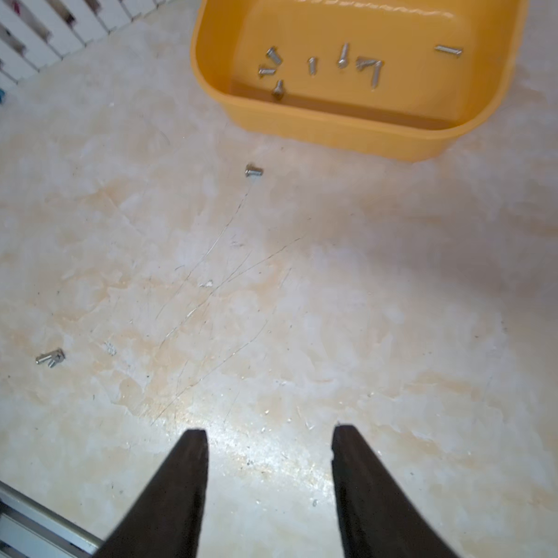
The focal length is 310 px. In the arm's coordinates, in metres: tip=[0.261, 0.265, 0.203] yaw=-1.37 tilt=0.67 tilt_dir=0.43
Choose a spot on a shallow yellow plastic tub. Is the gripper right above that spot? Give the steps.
Shallow yellow plastic tub: at (437, 94)
Spot straight below the gripper: (303, 379)
Gap right in the picture ≈ 0.126 m
Gap up in the picture ≈ 0.240 m
Picture right, in the arm's axes = (cos(yaw), sin(yaw)) = (cos(-1.37), sin(-1.37)) = (0.199, -0.980)
Picture up, in the arm's axes = (-sin(yaw), cos(yaw)) = (0.980, 0.199)
Move = gap right × picture right + gap up × picture up = 0.126 × (0.199, -0.980) + 0.240 × (0.980, 0.199) = (0.260, -0.076) m
Target = tip + move = (0.261, 0.265) + (0.260, -0.076) = (0.521, 0.189) m
Length of the move = √(0.260² + (-0.076)²) = 0.271 m
Lined up (within 0.02 m)? 0.271 ≥ 0.02, so no
